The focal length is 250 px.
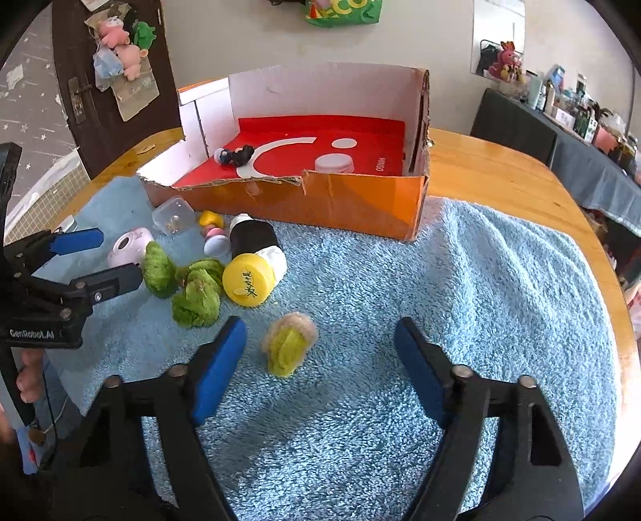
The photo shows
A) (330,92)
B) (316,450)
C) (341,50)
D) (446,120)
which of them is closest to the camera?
(316,450)

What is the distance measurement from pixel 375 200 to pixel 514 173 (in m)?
0.290

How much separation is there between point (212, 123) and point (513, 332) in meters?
0.406

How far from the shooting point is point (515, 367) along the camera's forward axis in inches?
3.93

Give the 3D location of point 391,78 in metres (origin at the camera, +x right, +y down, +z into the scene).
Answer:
(0.092, -0.222, 0.243)

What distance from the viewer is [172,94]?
46.48 inches

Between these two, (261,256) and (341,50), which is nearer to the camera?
(261,256)

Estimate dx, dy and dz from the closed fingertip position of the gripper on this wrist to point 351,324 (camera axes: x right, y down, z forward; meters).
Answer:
(0.017, 0.002, 0.005)

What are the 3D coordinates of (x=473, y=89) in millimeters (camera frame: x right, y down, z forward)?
(776, -833, 843)

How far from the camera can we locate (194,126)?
0.879ft

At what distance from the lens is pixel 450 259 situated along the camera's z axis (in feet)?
0.513

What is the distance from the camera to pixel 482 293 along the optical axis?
13.6cm

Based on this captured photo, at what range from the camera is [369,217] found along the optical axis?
16.4 cm

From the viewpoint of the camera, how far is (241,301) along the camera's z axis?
138 millimetres

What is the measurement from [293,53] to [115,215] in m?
1.226

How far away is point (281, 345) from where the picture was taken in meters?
0.112

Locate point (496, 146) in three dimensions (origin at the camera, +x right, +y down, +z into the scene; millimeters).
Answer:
(326, -200, 332)

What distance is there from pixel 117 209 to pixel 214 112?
0.194m

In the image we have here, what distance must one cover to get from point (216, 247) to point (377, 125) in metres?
0.261

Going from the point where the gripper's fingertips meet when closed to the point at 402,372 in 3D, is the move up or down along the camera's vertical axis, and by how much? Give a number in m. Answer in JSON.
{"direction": "down", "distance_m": 0.022}

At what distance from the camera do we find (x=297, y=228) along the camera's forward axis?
0.190 metres

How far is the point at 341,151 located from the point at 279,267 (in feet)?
0.643

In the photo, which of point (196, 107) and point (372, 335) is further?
point (196, 107)

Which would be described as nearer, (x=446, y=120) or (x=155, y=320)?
(x=155, y=320)

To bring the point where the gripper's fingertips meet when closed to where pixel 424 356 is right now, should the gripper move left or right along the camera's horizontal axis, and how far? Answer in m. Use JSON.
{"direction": "right", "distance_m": 0.037}

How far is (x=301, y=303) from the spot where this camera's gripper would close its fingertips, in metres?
0.022

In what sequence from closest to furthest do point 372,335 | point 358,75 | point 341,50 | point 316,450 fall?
1. point 316,450
2. point 372,335
3. point 358,75
4. point 341,50
